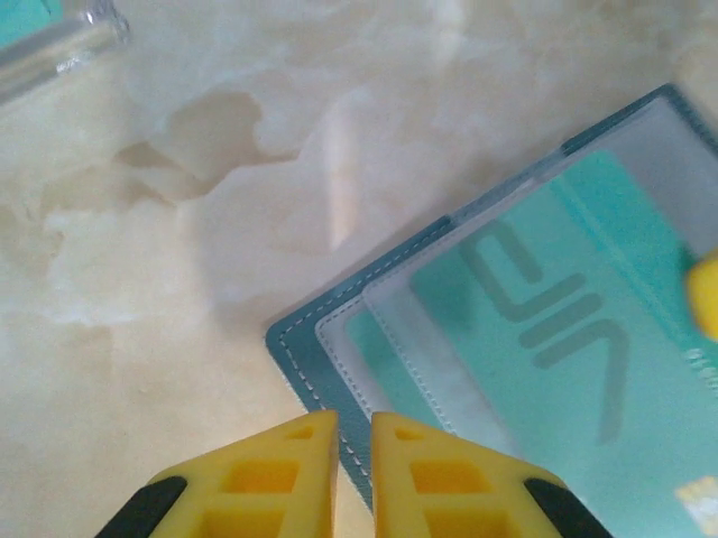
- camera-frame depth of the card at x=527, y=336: 12 cm.
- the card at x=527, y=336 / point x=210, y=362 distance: 8 cm.
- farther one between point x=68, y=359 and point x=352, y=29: Point x=352, y=29.
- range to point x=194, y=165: 12 cm.
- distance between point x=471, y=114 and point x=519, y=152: 2 cm.
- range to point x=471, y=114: 14 cm.
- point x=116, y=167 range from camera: 11 cm.
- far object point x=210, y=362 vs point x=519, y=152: Point x=519, y=152.
